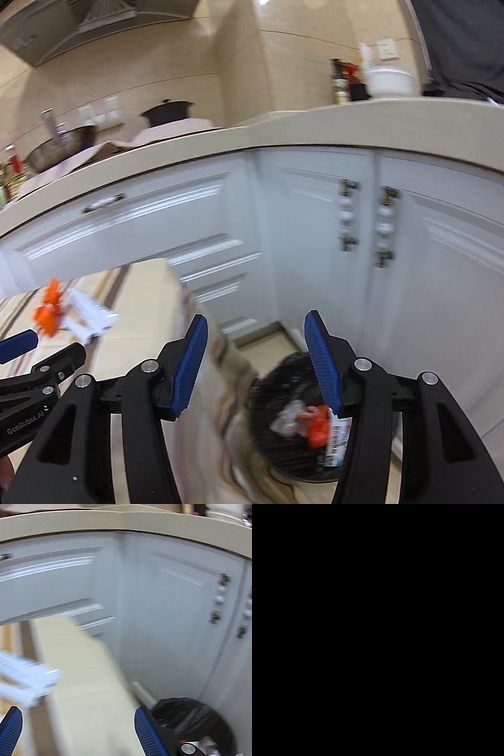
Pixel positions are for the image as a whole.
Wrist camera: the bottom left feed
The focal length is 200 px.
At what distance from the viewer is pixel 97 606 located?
0.68 metres

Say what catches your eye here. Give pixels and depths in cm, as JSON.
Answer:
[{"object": "white package", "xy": [18, 674], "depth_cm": 21.0}]

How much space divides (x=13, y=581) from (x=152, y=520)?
0.40m

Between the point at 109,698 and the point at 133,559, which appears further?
the point at 133,559

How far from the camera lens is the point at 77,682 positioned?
22.6 cm

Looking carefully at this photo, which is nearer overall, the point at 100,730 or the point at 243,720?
the point at 100,730

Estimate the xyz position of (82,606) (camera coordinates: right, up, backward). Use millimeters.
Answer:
(-141, 81, -644)

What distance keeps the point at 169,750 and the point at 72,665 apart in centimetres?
20.1

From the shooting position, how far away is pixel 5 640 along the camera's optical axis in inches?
11.46

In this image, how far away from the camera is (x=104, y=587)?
26.10 inches

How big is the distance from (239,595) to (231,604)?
0.108 feet

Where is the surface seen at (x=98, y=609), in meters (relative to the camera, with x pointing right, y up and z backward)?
(-0.096, 0.072, -0.689)

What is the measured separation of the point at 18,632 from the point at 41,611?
24.9cm

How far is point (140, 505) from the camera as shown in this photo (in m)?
0.67

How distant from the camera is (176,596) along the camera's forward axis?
0.53 metres

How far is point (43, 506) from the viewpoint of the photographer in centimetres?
50.7

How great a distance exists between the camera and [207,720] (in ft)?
1.56

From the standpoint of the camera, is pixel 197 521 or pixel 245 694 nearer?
pixel 197 521
